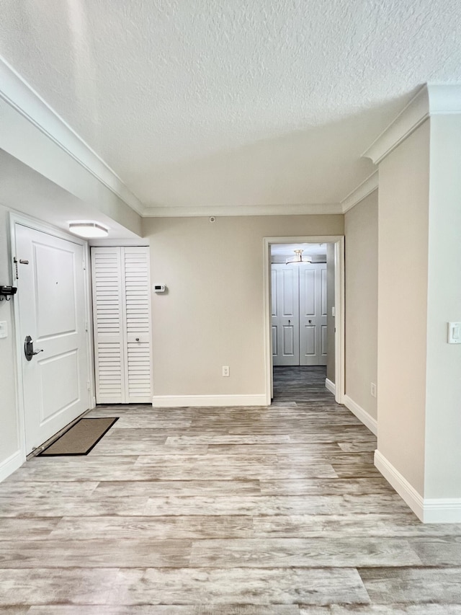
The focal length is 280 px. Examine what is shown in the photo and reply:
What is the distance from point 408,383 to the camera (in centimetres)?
177

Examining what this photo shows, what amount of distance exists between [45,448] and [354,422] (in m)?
3.07

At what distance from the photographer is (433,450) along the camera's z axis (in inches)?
64.1

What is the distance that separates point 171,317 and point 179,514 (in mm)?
2147

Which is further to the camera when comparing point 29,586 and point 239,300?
point 239,300

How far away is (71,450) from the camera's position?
255 cm

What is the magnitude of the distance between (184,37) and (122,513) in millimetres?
2546

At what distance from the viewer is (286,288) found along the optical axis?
584 cm

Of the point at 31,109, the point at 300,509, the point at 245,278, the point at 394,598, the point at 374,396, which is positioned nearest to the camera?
the point at 394,598

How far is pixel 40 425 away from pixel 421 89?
3786 mm

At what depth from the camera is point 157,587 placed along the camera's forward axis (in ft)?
4.31

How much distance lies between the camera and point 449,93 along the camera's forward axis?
4.93 ft

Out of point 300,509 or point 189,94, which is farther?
point 300,509

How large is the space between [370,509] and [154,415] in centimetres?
234

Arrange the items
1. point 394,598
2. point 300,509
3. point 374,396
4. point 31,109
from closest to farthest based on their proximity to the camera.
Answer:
point 394,598, point 31,109, point 300,509, point 374,396

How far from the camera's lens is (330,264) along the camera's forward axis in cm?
402

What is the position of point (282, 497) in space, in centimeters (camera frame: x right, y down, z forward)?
(35, 127, 189)

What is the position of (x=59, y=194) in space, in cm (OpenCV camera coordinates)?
(-119, -79, 196)

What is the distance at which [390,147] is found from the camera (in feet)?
6.28

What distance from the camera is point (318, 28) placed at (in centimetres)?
114

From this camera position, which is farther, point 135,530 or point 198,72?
point 135,530

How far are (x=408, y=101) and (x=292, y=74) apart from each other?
2.47ft

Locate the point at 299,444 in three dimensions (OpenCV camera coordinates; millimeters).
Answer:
(632, 1257, 2588)
